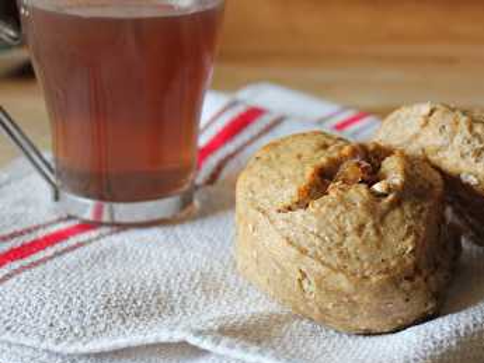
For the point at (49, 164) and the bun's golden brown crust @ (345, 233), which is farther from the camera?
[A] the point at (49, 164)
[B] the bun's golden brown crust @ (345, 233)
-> [A] the point at (49, 164)
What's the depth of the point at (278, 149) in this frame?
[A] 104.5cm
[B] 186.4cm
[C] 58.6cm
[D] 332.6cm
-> [C] 58.6cm
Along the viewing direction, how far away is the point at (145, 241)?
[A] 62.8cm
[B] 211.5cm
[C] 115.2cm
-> [A] 62.8cm
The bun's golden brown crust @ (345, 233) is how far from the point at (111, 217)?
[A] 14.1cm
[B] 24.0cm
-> [A] 14.1cm
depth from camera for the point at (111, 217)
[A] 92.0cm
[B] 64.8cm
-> [B] 64.8cm
